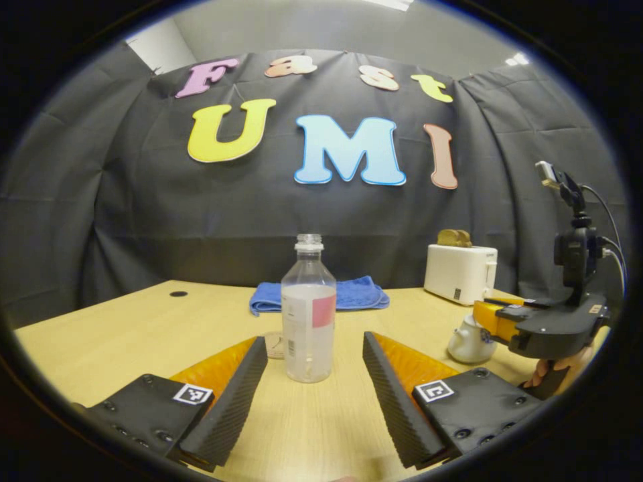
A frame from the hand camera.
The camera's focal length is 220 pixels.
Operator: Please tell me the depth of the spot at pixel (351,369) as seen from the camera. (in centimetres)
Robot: 25 cm
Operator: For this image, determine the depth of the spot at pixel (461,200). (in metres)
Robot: 0.70 m
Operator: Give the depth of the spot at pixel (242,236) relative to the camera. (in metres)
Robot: 0.64 m
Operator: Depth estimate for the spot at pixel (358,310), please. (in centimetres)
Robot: 50 cm
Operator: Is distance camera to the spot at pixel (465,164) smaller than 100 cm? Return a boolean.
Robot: true
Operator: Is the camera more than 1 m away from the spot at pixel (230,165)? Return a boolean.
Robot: false
